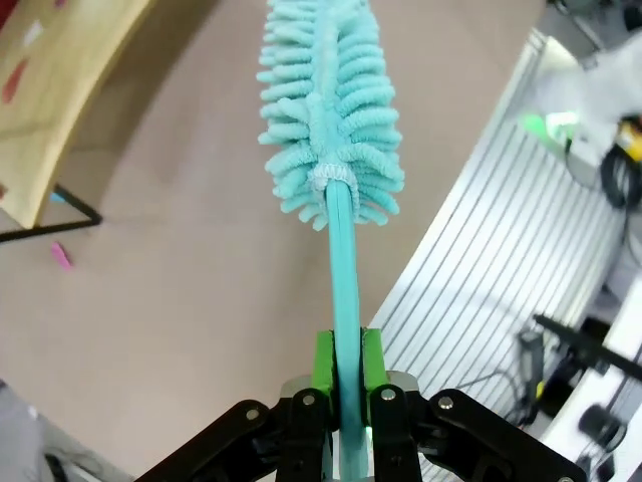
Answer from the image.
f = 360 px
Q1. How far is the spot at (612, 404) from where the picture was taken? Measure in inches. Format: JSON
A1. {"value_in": 23.0}

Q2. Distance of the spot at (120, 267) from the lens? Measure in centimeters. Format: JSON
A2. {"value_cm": 45.0}

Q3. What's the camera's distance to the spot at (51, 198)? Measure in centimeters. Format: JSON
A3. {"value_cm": 42.6}

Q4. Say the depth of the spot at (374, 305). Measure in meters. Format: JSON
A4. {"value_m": 0.484}

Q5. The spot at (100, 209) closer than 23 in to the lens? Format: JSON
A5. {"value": true}

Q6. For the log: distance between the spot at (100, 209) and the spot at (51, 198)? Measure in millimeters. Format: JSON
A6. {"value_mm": 95}

